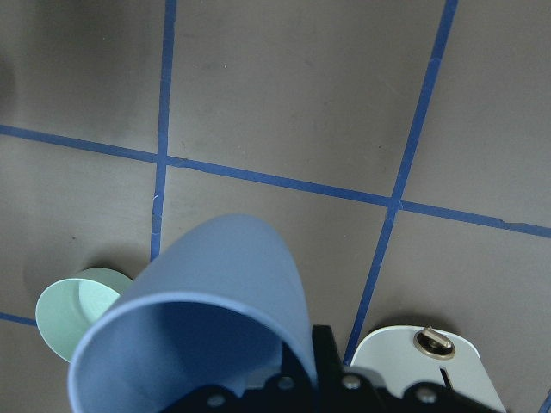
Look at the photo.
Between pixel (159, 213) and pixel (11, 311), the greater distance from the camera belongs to pixel (11, 311).
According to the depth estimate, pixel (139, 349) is 158 mm from the camera.
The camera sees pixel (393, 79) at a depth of 356 mm.
